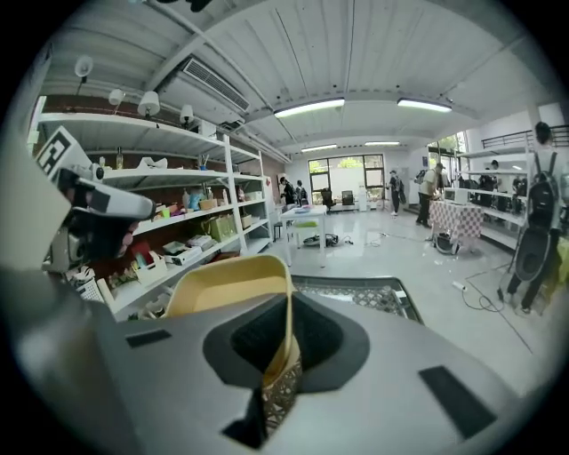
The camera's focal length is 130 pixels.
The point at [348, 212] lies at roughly five hundred forty-nine centimetres from the camera.
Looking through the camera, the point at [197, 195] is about one hundred twenty-seven centimetres away.
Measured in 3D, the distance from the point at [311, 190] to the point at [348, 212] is one hundred eighty-six centimetres.
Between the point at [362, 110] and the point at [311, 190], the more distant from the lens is the point at [311, 190].
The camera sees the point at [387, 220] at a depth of three hundred fifty-nine centimetres.
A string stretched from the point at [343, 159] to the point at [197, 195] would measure five hundred seventy-five centimetres.
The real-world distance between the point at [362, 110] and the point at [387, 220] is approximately three hundred fourteen centimetres.
